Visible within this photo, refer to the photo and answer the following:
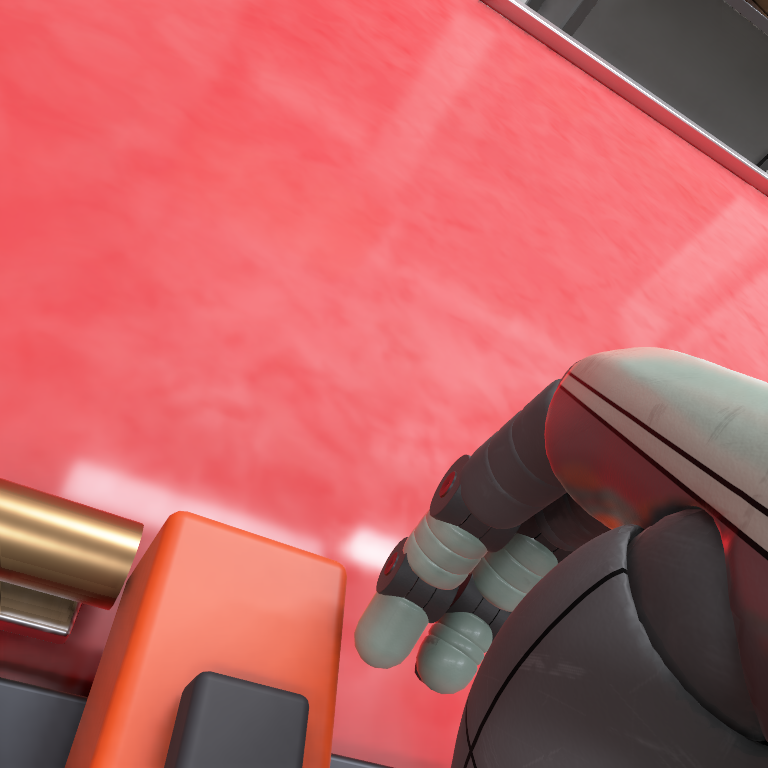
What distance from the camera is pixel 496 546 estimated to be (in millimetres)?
189

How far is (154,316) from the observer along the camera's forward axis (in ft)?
1.133

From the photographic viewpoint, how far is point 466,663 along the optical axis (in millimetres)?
203

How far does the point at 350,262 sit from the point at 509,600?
0.981 feet

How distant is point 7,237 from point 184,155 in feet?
0.469

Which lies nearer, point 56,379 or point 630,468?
point 630,468

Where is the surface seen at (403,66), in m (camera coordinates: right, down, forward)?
(0.020, -0.331, 0.729)

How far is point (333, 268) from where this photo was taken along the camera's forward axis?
0.447 meters

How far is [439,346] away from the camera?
0.455m

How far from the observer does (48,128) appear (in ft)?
1.276

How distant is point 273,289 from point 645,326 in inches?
15.25

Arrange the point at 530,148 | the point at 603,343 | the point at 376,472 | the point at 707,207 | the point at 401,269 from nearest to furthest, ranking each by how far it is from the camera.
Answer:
1. the point at 376,472
2. the point at 401,269
3. the point at 603,343
4. the point at 530,148
5. the point at 707,207

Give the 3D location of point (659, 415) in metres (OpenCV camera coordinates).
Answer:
(0.042, 0.005, 0.107)

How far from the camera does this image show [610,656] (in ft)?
0.276

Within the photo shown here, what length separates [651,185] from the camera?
93.3 centimetres

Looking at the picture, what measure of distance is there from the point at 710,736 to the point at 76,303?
315 millimetres

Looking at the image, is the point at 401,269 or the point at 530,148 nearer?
the point at 401,269

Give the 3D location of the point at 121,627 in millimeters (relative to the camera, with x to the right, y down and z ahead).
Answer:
(-75, 70, 200)

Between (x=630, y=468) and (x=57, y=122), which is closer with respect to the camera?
(x=630, y=468)

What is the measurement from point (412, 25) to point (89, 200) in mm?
591

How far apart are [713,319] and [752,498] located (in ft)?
2.419

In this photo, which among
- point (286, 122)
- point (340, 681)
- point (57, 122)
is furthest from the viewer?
point (286, 122)

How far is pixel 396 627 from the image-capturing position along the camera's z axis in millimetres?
195
